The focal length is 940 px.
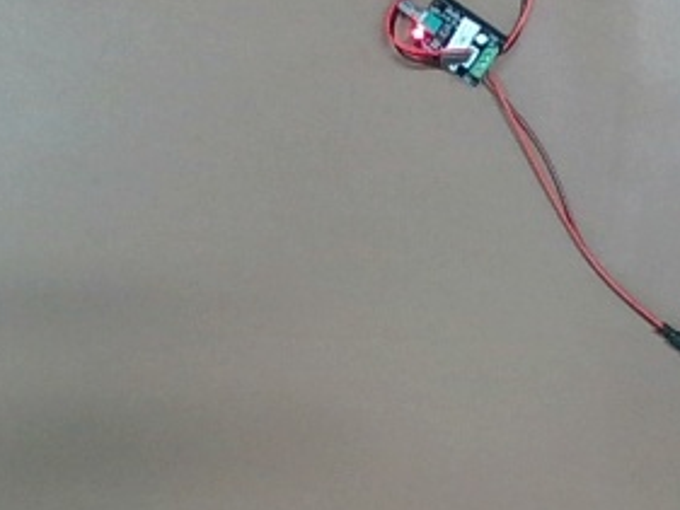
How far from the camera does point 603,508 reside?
1.925ft

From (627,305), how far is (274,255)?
0.222 meters

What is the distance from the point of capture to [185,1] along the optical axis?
578 mm

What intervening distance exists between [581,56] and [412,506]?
302 mm

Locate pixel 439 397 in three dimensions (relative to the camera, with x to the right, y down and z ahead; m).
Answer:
(0.063, 0.091, 0.589)

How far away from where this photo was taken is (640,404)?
57.7cm

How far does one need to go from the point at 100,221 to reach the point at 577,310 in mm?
299

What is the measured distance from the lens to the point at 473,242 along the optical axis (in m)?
0.577

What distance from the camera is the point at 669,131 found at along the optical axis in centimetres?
55.8

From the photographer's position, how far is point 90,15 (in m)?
0.584

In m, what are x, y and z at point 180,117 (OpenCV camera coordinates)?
(-0.094, -0.082, 0.586)

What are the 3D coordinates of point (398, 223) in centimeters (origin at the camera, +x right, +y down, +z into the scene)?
(3.7, -1.9, 58.0)

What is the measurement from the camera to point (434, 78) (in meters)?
0.568

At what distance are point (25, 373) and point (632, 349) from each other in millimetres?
382

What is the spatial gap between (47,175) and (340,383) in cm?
21.9

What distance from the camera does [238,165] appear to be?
0.585 meters

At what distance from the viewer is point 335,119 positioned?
577mm

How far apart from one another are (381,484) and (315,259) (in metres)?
0.151
